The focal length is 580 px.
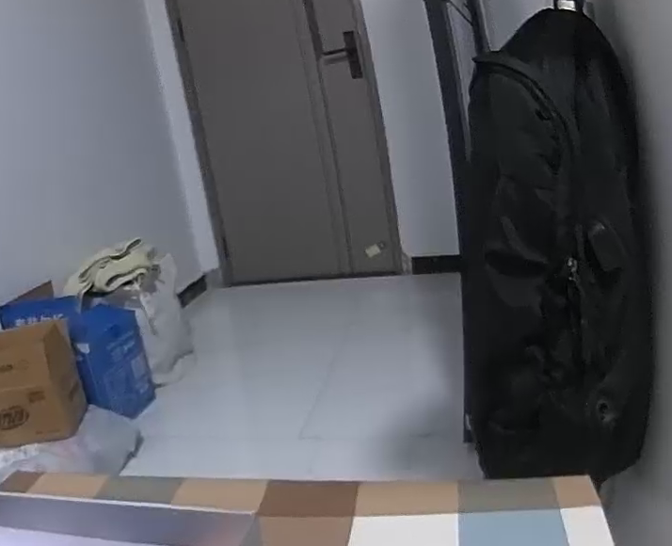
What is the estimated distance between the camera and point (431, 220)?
8.251ft

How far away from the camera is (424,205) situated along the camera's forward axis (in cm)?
250.4

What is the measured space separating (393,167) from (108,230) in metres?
1.21

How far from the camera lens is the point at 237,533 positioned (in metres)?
0.24

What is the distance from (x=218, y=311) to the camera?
233.2cm

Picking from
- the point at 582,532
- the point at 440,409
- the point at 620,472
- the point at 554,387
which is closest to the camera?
the point at 582,532

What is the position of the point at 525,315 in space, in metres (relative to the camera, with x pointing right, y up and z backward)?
(0.159, -0.029, -0.469)

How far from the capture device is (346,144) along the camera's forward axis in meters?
2.48

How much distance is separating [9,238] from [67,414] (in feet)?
1.93

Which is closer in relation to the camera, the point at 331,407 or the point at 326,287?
the point at 331,407

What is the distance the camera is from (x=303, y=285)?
2.56 m

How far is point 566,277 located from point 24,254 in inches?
56.28

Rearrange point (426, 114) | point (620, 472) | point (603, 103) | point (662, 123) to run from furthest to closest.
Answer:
point (426, 114)
point (620, 472)
point (603, 103)
point (662, 123)

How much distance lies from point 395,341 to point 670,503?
4.560ft

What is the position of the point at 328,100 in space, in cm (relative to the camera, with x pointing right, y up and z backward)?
(-0.6, 74.9, -244.3)

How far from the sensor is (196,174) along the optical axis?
2575mm

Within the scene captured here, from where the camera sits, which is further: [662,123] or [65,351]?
[65,351]

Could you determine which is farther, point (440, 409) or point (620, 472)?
point (440, 409)

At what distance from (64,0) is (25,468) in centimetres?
161.0

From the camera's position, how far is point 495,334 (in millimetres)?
500

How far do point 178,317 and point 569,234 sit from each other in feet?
4.81

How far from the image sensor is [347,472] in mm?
1106

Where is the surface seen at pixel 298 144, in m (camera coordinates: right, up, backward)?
(-0.144, 0.567, -2.514)
